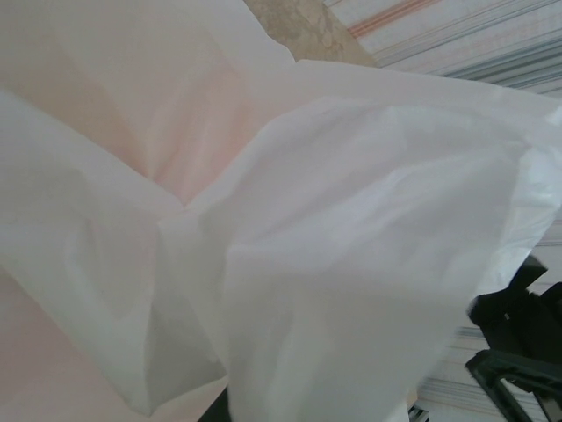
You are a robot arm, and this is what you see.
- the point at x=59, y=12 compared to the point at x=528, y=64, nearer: point at x=59, y=12
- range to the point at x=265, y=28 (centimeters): 42.1
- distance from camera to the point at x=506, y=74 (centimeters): 71.8
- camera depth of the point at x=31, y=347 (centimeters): 19.9
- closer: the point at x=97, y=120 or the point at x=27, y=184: point at x=27, y=184
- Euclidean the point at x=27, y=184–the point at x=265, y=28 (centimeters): 33.5
